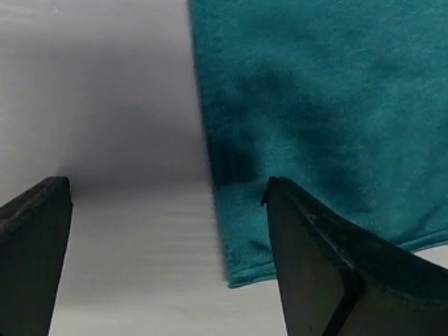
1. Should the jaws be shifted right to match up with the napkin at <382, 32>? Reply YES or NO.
YES
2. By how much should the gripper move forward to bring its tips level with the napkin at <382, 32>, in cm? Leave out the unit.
3.2
